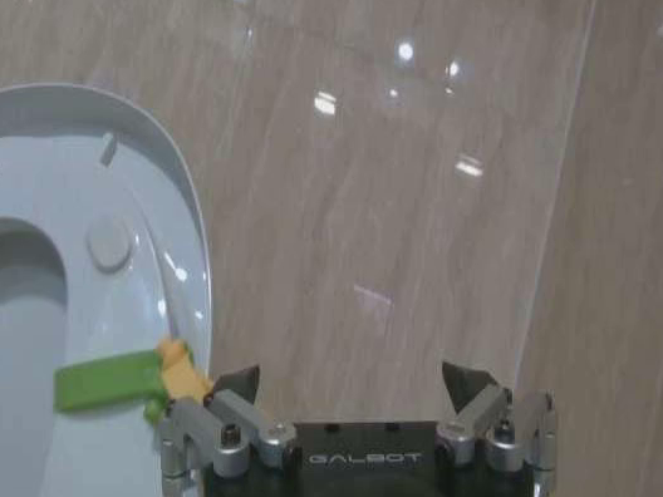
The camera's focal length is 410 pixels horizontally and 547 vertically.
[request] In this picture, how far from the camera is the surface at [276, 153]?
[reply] It's 30.3 inches away.
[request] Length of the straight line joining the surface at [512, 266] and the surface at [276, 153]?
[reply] Roughly 18.0 inches.
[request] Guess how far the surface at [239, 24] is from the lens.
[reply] 31.7 inches, roughly.
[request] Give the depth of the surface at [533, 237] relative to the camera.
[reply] 28.7 inches or so.
